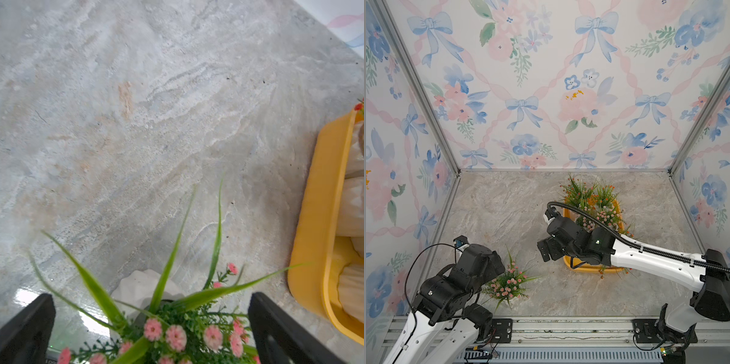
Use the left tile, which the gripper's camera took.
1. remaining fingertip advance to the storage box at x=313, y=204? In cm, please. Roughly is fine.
21 cm
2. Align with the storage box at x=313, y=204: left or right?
right
